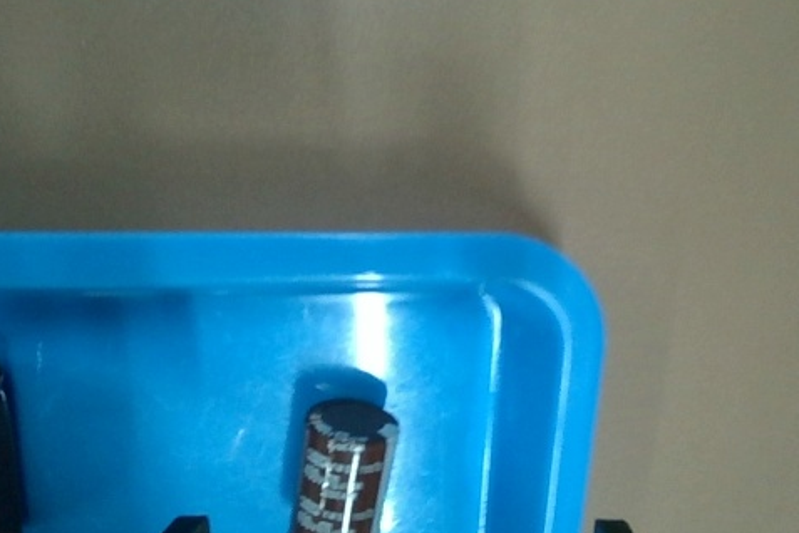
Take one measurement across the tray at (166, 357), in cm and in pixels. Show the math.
Actual size ≈ 17.6 cm
Opposite edges: (24, 467), (587, 471)
Apparent size = √((587 − 24)² + (471 − 467)²) = 563 px
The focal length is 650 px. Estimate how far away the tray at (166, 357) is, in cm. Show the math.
Depth = focal length × actual size / apparent size = 650 × 17.6 / 563 = 20.3 cm
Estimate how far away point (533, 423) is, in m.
0.212
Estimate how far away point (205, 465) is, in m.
0.211
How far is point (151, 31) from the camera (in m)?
0.171
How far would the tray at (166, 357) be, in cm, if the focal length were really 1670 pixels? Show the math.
Depth = focal length × actual size / apparent size = 1670 × 17.6 / 563 = 52.2 cm
